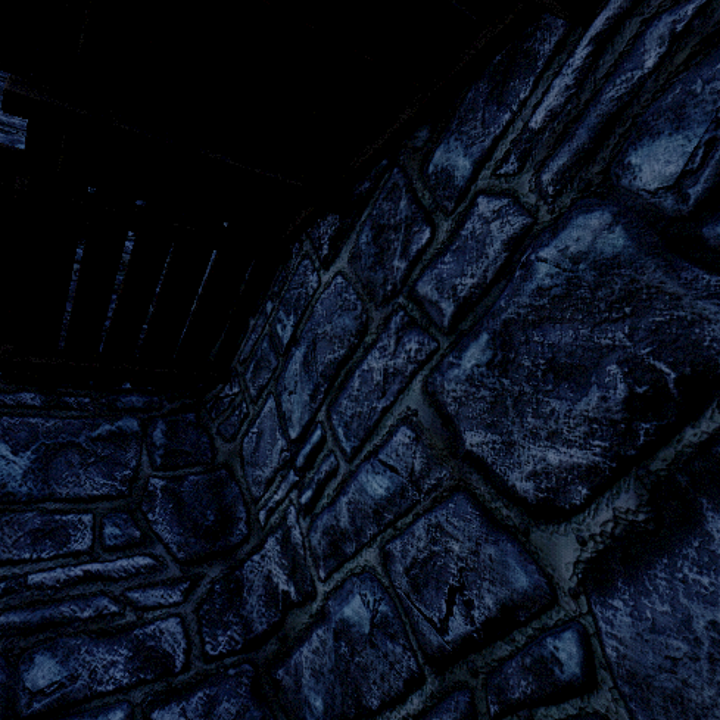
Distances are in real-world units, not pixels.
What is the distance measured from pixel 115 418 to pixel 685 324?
406cm

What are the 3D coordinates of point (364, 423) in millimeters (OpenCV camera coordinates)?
(17, 340, 2607)

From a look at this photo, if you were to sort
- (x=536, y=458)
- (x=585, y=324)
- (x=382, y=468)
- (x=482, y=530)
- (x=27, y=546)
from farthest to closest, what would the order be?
1. (x=27, y=546)
2. (x=382, y=468)
3. (x=482, y=530)
4. (x=536, y=458)
5. (x=585, y=324)

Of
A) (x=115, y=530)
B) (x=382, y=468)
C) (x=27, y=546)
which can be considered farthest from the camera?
(x=115, y=530)

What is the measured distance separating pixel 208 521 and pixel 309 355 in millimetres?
1672

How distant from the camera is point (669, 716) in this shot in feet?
4.66

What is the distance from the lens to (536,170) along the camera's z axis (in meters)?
1.87

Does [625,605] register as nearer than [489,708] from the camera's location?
Yes

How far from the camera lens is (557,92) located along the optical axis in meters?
1.83

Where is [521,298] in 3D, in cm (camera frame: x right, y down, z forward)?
(63, -25, 188)

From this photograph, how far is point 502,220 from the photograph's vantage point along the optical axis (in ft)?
6.51

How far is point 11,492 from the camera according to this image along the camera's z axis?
3188 millimetres

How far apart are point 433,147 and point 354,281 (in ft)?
2.79

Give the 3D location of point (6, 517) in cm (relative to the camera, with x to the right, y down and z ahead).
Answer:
(-239, 106, 307)

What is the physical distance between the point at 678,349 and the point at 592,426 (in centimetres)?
35

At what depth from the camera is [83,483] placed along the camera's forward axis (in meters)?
3.48

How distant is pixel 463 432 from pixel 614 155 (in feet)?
3.85

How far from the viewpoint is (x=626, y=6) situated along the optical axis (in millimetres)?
1641

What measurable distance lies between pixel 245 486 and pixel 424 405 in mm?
2074

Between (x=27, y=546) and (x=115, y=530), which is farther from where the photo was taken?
(x=115, y=530)

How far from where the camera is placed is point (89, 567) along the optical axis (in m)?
3.13

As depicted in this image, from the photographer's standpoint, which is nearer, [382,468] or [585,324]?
[585,324]

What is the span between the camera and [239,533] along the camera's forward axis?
3.60 metres
